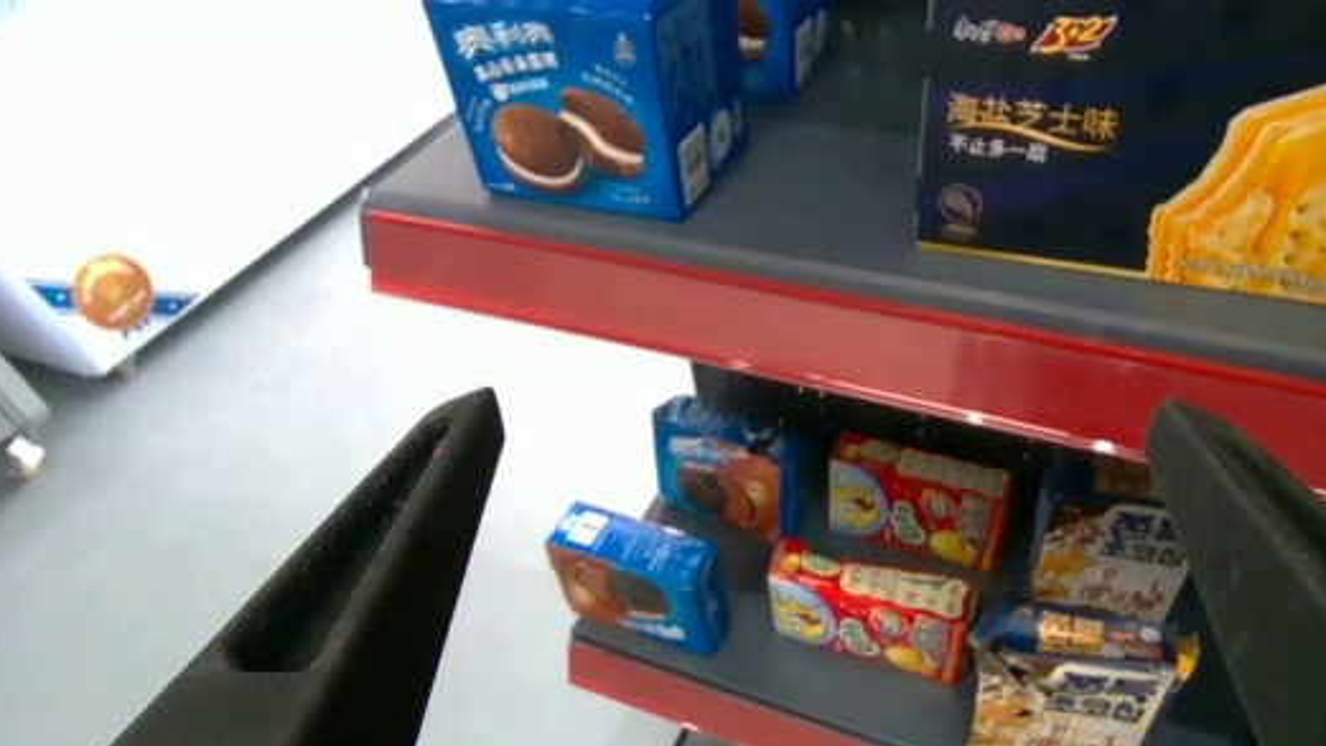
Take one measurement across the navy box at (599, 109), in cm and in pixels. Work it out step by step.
True span ≈ 12.4 cm
Edge pixels: (459, 109), (741, 109)
Apparent span = 741 - 459 = 282 px
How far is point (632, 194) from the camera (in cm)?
35.7
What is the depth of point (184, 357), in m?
1.624
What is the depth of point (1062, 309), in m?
0.303
